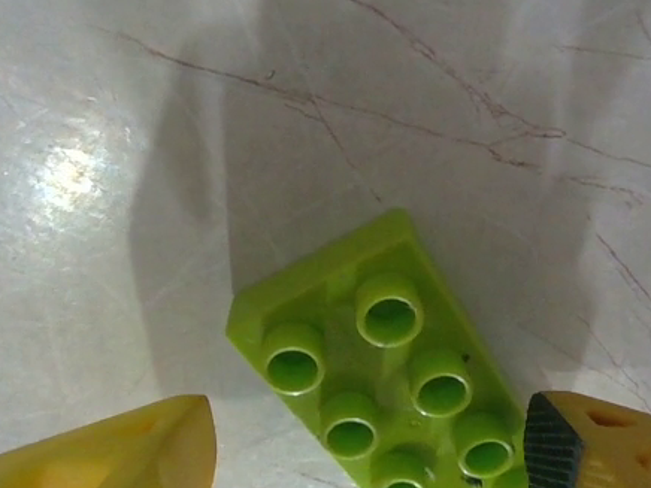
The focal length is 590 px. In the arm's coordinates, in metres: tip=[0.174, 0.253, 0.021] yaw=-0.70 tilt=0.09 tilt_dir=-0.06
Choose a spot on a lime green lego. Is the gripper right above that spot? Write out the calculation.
Lime green lego: at (360, 336)
Where the gripper would land: (371, 426)
Gap right in the picture ≈ -0.001 m
Gap up in the picture ≈ 0.017 m
Picture right, in the arm's axes = (cos(yaw), sin(yaw)) = (cos(-0.70), sin(-0.70)) = (0.765, -0.644)
Picture up, in the arm's axes = (-sin(yaw), cos(yaw)) = (0.644, 0.765)
Move = gap right × picture right + gap up × picture up = -0.001 × (0.765, -0.644) + 0.017 × (0.644, 0.765) = (0.010, 0.014) m
Goal = tip + move = (0.174, 0.253) + (0.010, 0.014) = (0.184, 0.267) m
Distance to move = √(0.010² + 0.014²) = 0.017 m
Lined up (within 0.02 m)? 0.017 < 0.02, so yes
